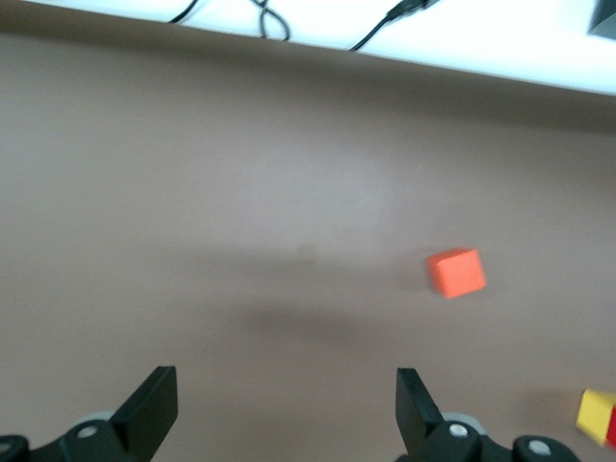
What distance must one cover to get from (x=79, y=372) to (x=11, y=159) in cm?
30.8

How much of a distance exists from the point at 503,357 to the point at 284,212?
1.187 feet

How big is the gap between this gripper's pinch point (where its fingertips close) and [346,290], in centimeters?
34.9

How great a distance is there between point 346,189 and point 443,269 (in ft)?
0.529

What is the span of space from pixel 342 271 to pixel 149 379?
38.4 cm

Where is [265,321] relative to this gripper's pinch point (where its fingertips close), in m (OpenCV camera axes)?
(-0.053, 0.057, 0.347)

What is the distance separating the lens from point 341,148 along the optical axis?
0.496 metres

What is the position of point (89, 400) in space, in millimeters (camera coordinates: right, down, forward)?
(-312, 234, 521)

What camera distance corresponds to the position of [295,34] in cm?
49.7

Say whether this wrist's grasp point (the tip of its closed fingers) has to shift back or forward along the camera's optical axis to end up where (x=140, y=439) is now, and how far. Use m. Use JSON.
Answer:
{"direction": "back", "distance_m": 0.047}

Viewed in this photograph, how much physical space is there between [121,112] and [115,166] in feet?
0.241

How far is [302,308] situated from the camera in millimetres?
510

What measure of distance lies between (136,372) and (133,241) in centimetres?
18.4

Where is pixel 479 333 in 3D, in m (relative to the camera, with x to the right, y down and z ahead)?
(0.232, 0.135, 0.509)

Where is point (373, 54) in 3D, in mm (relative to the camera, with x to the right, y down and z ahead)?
(86, -247, 506)

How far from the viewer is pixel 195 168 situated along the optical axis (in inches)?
19.67

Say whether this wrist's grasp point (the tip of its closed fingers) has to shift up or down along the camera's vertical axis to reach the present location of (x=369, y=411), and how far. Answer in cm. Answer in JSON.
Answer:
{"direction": "down", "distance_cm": 18.3}

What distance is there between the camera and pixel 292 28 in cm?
49.6

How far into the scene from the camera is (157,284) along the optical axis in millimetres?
510

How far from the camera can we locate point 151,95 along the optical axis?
494mm

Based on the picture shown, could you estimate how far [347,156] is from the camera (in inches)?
19.56

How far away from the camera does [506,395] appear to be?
1.684 feet
